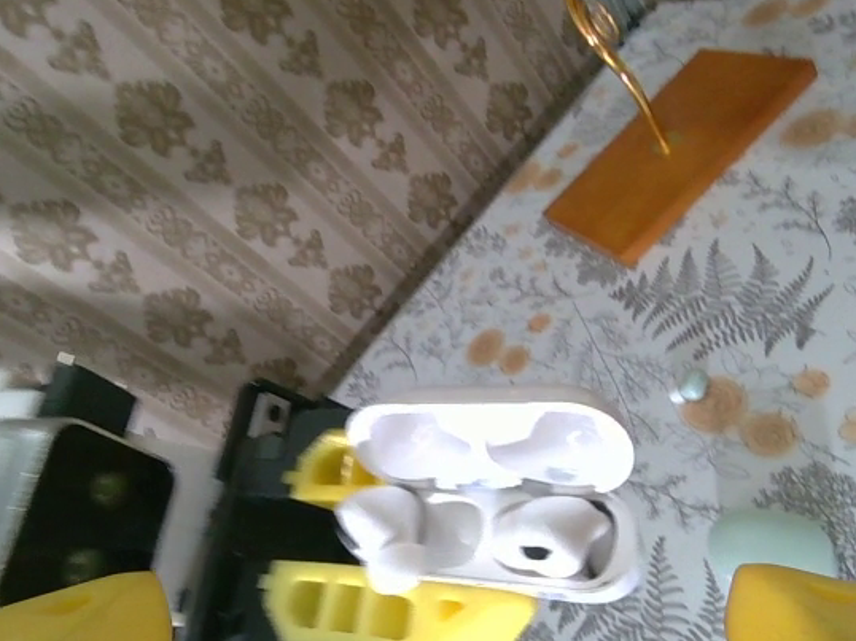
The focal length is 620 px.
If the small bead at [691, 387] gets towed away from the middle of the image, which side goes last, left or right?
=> left
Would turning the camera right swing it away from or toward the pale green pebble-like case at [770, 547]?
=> toward
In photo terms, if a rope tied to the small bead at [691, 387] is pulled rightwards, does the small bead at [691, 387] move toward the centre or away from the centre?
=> away from the centre
